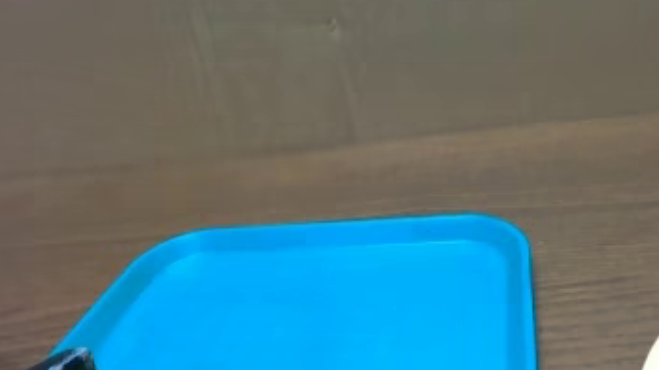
From the lens, point (34, 16) is about 68.5cm away.
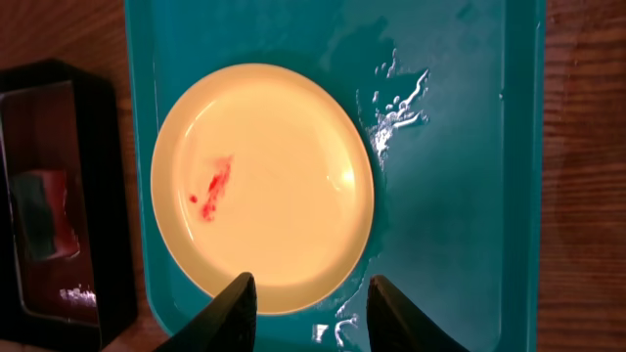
From the lens, point (578, 214) is about 18.6cm away.
